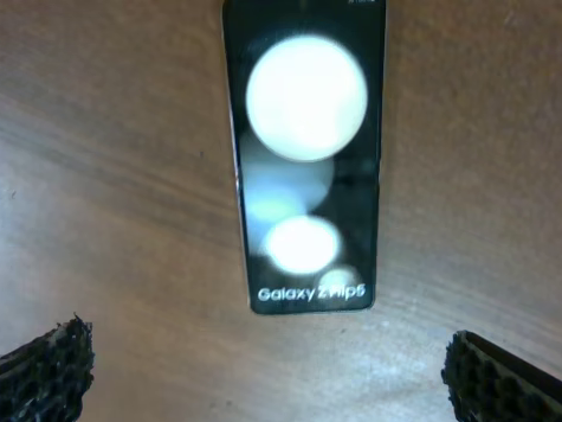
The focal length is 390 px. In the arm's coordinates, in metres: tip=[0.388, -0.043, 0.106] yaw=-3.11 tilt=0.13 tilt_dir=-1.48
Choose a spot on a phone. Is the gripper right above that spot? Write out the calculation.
Phone: at (305, 45)
Where the gripper would land: (276, 211)
Error right in the picture: about 0.011 m
Error up in the picture: about 0.079 m
Picture right, in the arm's axes = (cos(yaw), sin(yaw)) = (cos(-3.11), sin(-3.11)) = (-1.000, -0.032)
Picture up, in the arm's axes = (-sin(yaw), cos(yaw)) = (0.032, -1.000)
Move = error right * picture right + error up * picture up = 0.011 * (-1.000, -0.032) + 0.079 * (0.032, -1.000) = (-0.008, -0.079) m
New position = tip + move = (0.388, -0.043) + (-0.008, -0.079) = (0.380, -0.122) m
Length of the move = sqrt((-0.008)^2 + (-0.079)^2) = 0.079 m
Lined up (within 0.02 m)? 0.079 >= 0.02, so no
